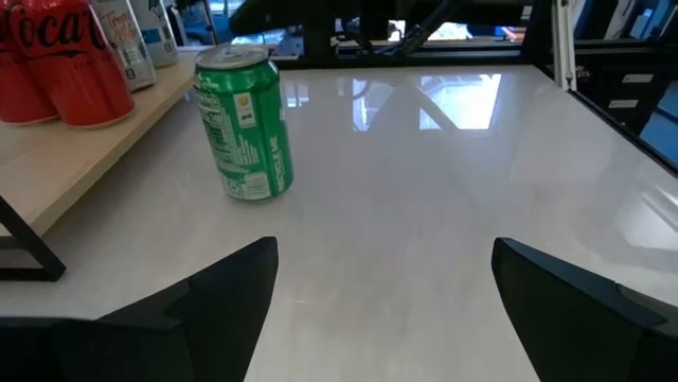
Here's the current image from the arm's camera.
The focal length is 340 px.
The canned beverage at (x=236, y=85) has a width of 5.8 centimetres.
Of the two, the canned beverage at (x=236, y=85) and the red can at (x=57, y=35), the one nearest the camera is the canned beverage.
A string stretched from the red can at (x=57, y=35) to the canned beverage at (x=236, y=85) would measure 17.1 centimetres.
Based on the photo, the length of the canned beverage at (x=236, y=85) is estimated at 12.0 centimetres.
